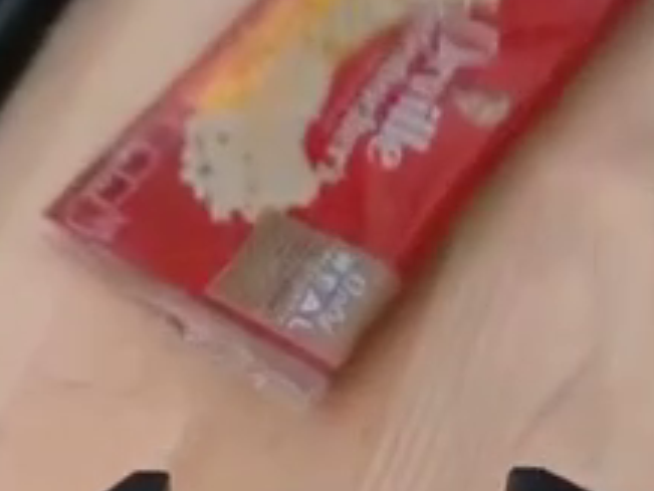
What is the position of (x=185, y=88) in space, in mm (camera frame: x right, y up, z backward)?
(-41, 44, -285)

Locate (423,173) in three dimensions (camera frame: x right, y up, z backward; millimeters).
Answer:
(23, 17, -242)

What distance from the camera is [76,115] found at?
307 mm

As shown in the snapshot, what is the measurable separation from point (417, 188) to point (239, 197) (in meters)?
0.046

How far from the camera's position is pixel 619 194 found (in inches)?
9.66

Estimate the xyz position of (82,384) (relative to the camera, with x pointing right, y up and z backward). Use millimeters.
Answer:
(-63, -35, -244)

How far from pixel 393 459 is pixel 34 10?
0.671ft

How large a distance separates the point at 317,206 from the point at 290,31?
6.7 cm

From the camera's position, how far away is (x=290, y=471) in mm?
217

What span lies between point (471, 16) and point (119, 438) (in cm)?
14.6

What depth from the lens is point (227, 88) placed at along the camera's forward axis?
27.9cm

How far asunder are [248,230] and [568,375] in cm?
8.5

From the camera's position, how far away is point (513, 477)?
4.42 inches

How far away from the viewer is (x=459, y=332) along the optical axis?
230 mm

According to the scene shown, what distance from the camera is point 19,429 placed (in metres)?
0.239

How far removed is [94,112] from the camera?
0.306 m

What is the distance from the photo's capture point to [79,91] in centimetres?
31.3

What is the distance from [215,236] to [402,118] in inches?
2.20
